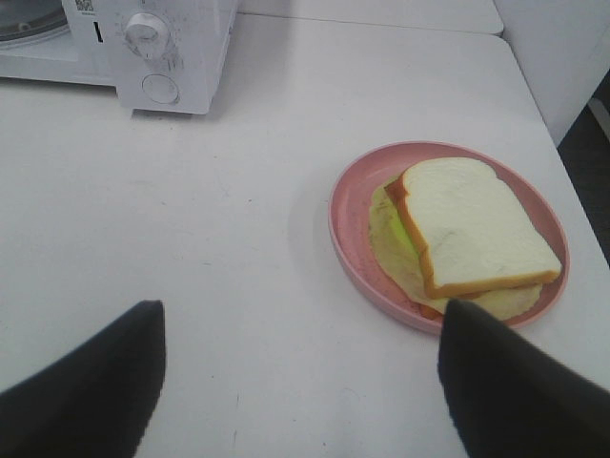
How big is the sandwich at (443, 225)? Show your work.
True size ~ 14.9 cm
Endpoints: (406, 170), (507, 319)
Size in pixels = sqrt((507 - 406)**2 + (319 - 170)**2) = 180 px
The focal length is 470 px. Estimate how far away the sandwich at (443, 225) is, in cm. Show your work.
Distance from the camera = focal length * true size / size in pixels = 470 * 14.9 / 180 = 38.9 cm
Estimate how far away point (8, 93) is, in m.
0.538
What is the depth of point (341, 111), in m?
0.560
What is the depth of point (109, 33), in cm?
44.2
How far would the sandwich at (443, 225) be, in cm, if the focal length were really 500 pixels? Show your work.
Distance from the camera = focal length * true size / size in pixels = 500 * 14.9 / 180 = 41.4 cm
